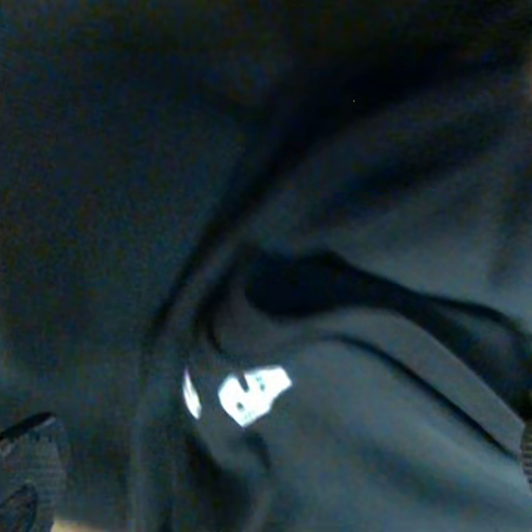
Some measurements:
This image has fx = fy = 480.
**Question:** so is the white tag at (241, 398) left of the tool tip or what
Write 1 for yes and 0 for no.
**Answer:** 1

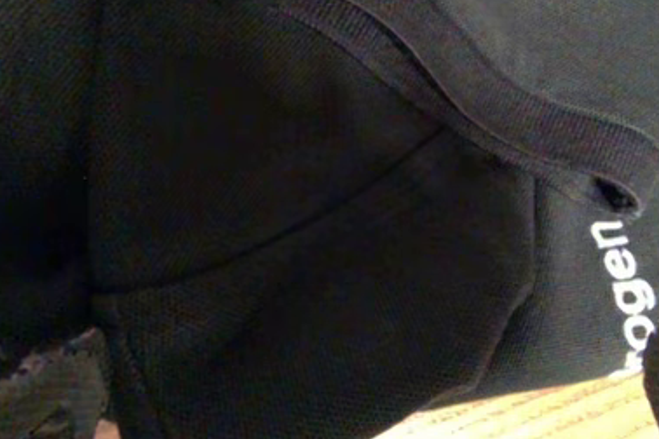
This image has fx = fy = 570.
**Question:** so is the lettering at (623, 291) left of the tool tip or what
Write 1 for yes and 0 for no.
**Answer:** 0

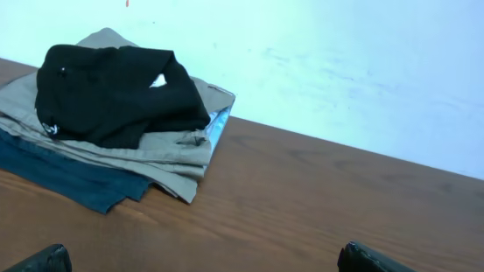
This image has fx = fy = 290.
**Question:** so is the black T-shirt at (117, 92) left of the tool tip or what
Write 1 for yes and 0 for no.
**Answer:** 1

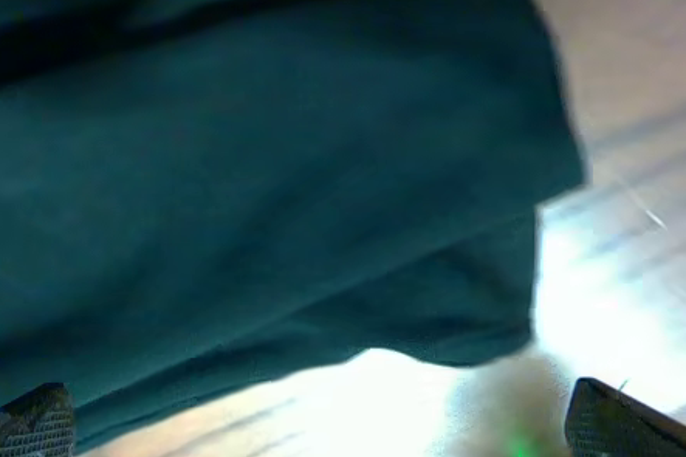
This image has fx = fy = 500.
**Question:** so is the dark cloth at (183, 164) left of the tool tip or what
Write 1 for yes and 0 for no.
**Answer:** 1

